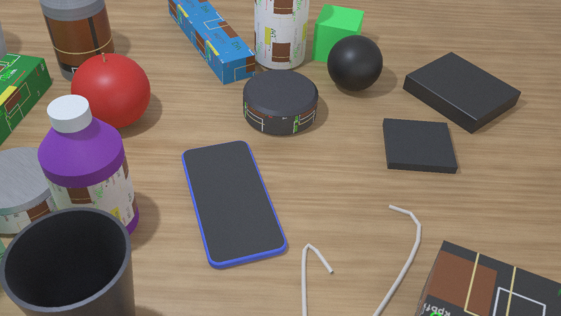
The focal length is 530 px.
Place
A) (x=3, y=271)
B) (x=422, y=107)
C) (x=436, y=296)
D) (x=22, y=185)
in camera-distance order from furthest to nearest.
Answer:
1. (x=422, y=107)
2. (x=22, y=185)
3. (x=436, y=296)
4. (x=3, y=271)

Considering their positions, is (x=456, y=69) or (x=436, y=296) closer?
(x=436, y=296)

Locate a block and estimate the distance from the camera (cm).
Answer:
(334, 29), 65.5 cm

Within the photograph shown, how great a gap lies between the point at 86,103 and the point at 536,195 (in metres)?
0.439

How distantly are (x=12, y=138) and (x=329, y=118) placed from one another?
13.69 inches

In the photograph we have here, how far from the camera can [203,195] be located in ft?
1.669

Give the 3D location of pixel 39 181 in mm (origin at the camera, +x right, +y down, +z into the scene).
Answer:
(-218, 21, 477)

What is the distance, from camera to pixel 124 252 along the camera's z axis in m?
0.368

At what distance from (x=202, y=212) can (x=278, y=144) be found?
12.7 cm

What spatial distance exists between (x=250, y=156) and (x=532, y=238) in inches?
11.23

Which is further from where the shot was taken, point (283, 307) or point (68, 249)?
point (283, 307)

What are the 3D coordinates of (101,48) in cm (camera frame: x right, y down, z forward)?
(-21.1, -12.9, 62.0)

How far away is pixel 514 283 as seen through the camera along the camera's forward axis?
0.378 m

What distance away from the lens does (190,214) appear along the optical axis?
50.2 cm

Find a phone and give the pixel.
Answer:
(231, 205)

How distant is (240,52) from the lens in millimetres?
642

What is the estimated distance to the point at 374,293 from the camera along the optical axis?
1.472ft

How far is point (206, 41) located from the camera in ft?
2.153

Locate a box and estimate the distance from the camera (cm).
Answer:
[214, 39], 65.9 cm

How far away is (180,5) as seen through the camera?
2.346 ft
